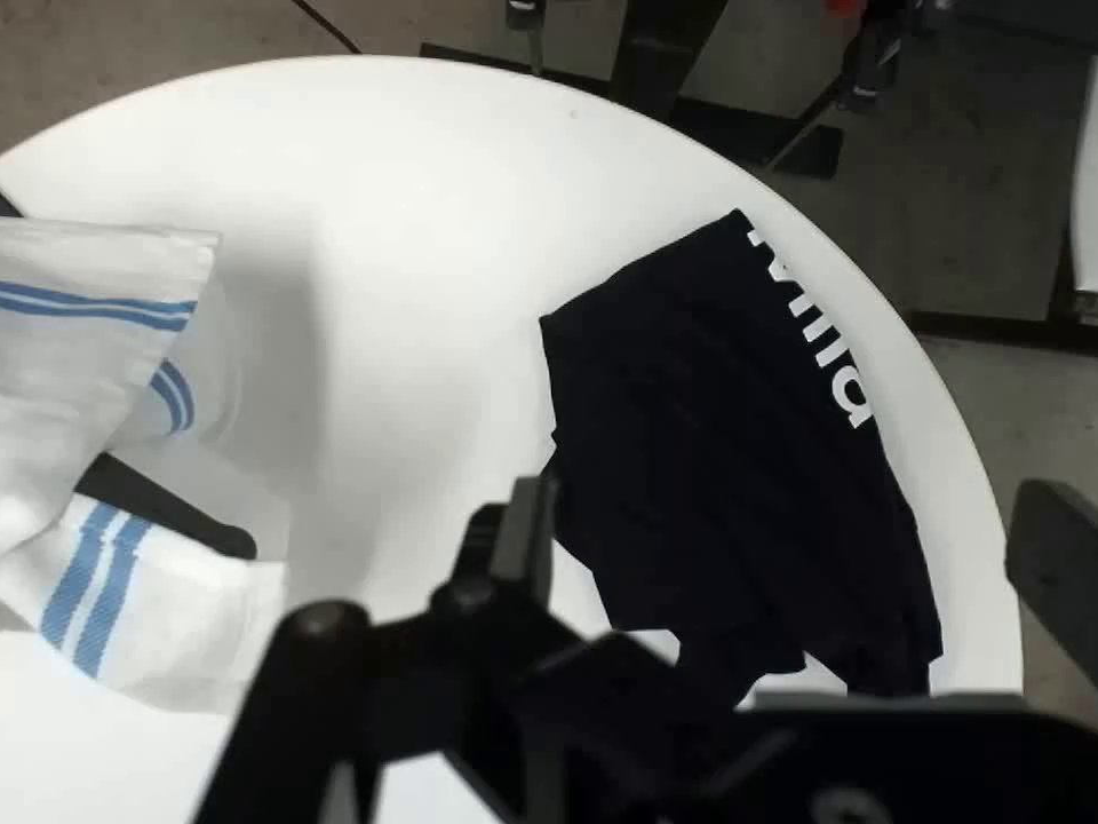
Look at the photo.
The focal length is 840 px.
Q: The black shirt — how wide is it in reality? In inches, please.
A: 9.2
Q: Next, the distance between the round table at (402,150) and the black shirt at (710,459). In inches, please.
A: 11.6
